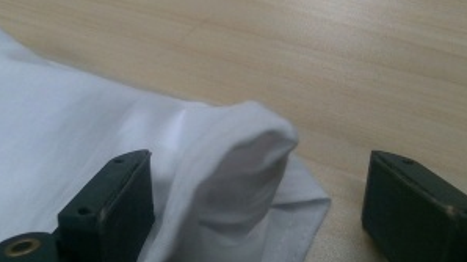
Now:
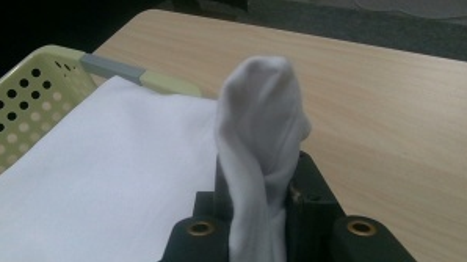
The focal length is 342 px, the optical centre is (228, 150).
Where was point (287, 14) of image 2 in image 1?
out of view
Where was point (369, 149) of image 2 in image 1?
out of view
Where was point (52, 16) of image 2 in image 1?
out of view
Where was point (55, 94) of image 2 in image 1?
out of view
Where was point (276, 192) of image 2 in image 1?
moved
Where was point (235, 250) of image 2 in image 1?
moved
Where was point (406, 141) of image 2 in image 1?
out of view
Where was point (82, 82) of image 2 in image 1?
out of view
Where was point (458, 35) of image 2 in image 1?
out of view
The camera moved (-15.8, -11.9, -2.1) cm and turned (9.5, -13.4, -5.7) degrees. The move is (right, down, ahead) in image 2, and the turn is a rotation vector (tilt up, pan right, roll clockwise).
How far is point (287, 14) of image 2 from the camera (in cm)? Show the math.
In image 1: out of view, so can't triangulate
Depth ~ 157.7 cm
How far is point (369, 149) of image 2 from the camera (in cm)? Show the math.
In image 1: out of view, so can't triangulate
Depth ~ 26.9 cm
